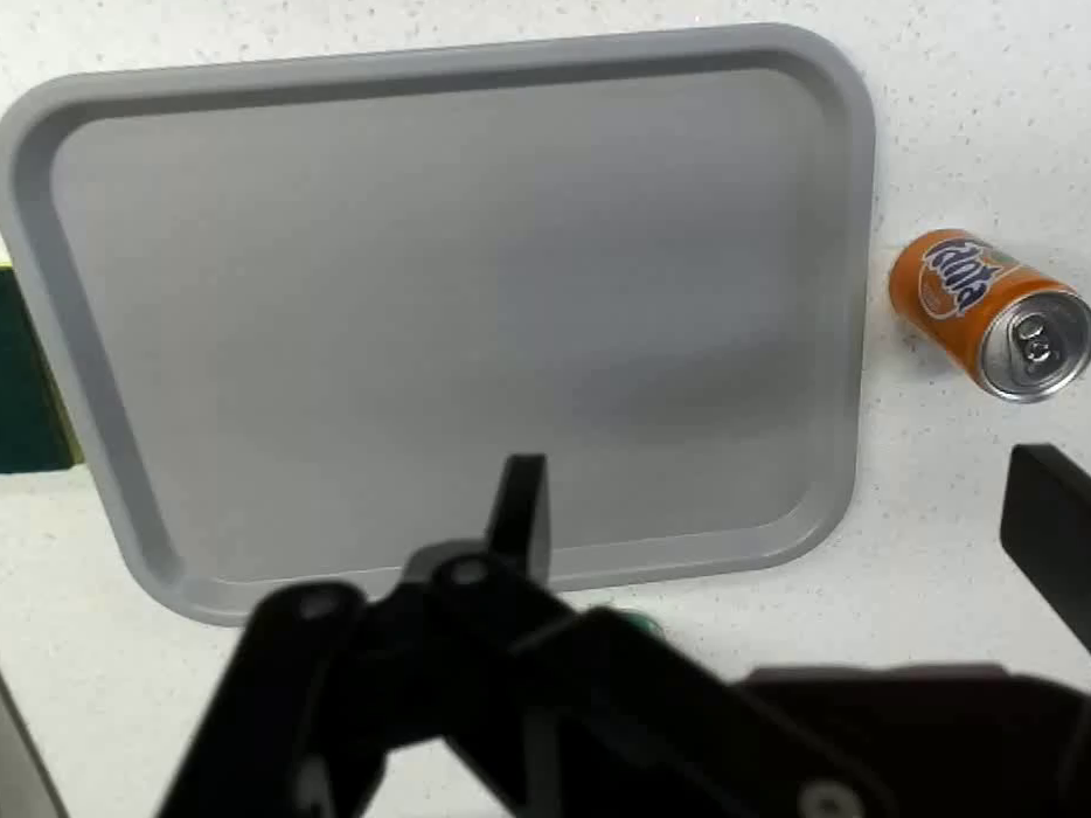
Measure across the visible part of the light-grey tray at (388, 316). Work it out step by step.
Real size ≈ 41.5 cm
Edges: (49, 359), (867, 296)
Size in pixels = √((867 - 49)² + (359 - 296)²) = 820 px
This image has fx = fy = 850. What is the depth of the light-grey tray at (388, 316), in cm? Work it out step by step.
Distance = focal length × real size / size in pixels = 850 × 41.5 / 820 = 43.0 cm
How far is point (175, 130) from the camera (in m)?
0.398
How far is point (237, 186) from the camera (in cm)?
41.1
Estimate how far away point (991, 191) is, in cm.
44.9
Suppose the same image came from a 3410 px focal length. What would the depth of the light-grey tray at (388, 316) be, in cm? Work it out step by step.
Distance = focal length × real size / size in pixels = 3410 × 41.5 / 820 = 172.6 cm
